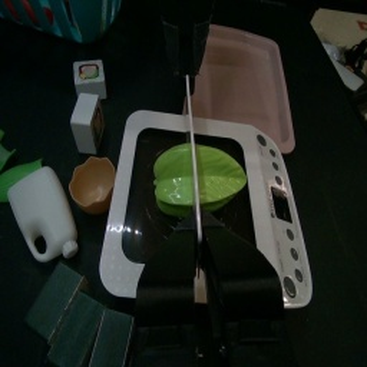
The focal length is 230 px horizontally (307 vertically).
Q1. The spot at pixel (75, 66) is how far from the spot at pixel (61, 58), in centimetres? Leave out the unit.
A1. 5.7

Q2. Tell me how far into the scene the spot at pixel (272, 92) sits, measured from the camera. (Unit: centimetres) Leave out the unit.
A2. 33.1

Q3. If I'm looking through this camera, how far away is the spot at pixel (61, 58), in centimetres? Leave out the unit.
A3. 31.2

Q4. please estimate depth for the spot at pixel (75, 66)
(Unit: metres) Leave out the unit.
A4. 0.276

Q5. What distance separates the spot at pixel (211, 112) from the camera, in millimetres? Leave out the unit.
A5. 295

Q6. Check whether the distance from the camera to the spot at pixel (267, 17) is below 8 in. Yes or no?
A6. No

